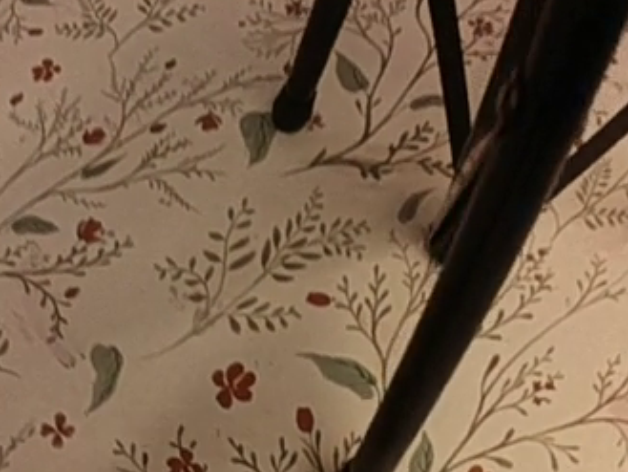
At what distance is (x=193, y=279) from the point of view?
0.847 feet

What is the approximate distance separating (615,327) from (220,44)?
23.9 centimetres

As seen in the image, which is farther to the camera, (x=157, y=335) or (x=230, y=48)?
(x=230, y=48)

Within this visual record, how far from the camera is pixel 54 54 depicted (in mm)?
326

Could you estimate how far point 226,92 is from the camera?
31.4 cm

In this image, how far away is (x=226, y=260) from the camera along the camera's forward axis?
264 millimetres

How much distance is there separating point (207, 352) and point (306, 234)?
0.215ft

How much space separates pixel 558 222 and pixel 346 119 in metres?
0.110

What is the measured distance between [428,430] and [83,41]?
10.49 inches

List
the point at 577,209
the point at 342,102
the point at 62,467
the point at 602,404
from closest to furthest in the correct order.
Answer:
1. the point at 62,467
2. the point at 602,404
3. the point at 577,209
4. the point at 342,102

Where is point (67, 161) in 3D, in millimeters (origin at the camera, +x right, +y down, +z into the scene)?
(-114, -34, 287)

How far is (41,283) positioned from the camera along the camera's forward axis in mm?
253

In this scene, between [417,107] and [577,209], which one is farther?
[417,107]

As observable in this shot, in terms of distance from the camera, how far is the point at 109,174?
0.284 metres

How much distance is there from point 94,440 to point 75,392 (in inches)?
0.81

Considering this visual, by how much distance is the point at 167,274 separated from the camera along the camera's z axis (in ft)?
0.850

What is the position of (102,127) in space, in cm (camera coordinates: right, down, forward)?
(-10.2, -5.2, 29.9)

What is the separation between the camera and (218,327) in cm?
24.7

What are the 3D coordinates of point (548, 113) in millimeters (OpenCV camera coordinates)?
(38, -19, 99)

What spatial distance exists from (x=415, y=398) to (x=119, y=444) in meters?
0.120

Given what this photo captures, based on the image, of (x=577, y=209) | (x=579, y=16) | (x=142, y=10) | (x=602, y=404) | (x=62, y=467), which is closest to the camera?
(x=579, y=16)

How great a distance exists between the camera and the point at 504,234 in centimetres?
11.7

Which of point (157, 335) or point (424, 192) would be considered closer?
point (157, 335)
